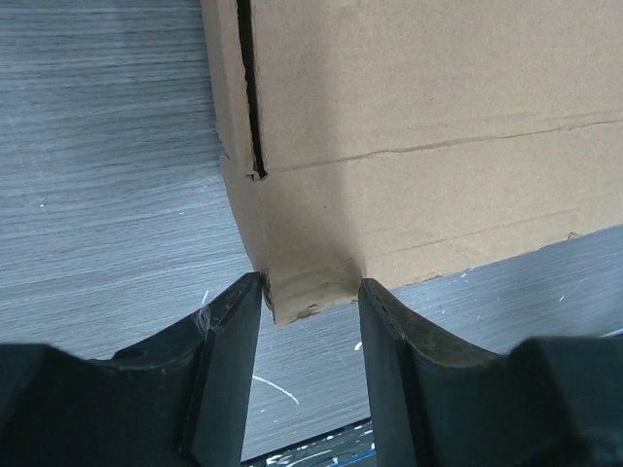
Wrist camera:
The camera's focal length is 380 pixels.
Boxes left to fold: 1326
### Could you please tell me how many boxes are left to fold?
There are 1326 boxes left to fold.

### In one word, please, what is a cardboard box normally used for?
Storage

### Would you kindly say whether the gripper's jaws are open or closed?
Partly open

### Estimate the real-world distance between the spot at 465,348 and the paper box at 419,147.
Around 8.1 centimetres.

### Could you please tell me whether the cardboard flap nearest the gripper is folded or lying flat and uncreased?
Folded along a crease

